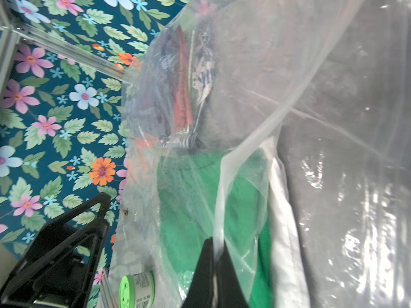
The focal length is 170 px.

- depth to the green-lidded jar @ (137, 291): 34cm.
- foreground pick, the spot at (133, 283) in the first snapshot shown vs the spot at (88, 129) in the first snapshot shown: The spot at (133, 283) in the first snapshot shown.
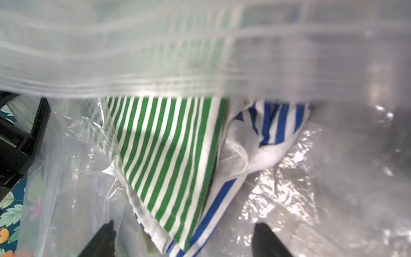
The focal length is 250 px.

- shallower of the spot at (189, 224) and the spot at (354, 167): The spot at (354, 167).
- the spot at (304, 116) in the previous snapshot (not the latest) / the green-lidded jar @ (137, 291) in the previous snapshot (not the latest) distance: 41cm.
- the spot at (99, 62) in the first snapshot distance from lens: 65cm.
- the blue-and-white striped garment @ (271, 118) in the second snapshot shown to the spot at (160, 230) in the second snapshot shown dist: 11cm.
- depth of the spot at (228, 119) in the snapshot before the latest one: 28cm.
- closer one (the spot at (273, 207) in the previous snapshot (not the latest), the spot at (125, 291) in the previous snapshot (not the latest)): The spot at (273, 207) in the previous snapshot (not the latest).
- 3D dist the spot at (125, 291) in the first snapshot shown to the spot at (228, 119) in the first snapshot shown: 38cm.
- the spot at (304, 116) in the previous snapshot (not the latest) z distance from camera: 19cm.
